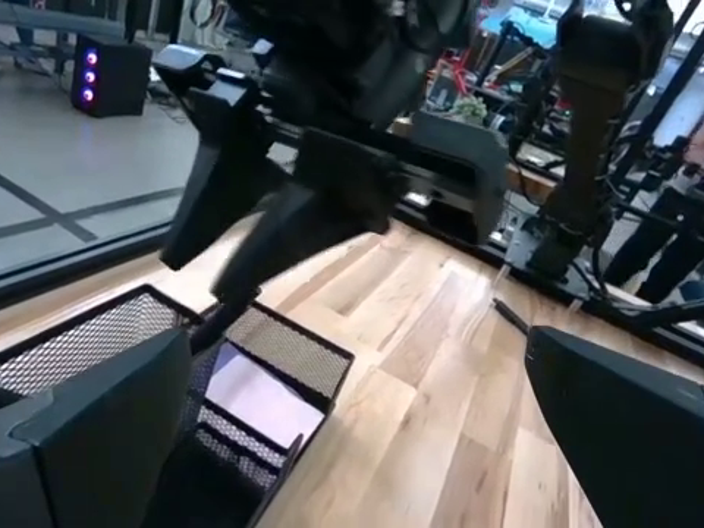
How far back from the lens is the surface at column 109, row 245?
A) 29.5 cm
B) 41.3 cm
B) 41.3 cm
Find out if the surface at column 607, row 62 is farther than 21 cm from the camera
A) Yes
B) No
A) Yes
By what amount is the surface at column 137, row 46 deeper than the surface at column 85, row 486?
A) 125.6 cm
B) 204.3 cm
C) 332.3 cm
D) 540.5 cm
C) 332.3 cm
i need the depth for the surface at column 392, row 24
A) 8.6 cm
B) 37.0 cm
C) 4.1 cm
D) 17.8 cm
D) 17.8 cm
Is the surface at column 239, row 390 farther from the camera than the surface at column 165, row 170?
A) Yes
B) No
B) No
Distance between the surface at column 165, row 170 and the surface at column 607, row 62 please
A) 291.7 cm
B) 176.1 cm
A) 291.7 cm
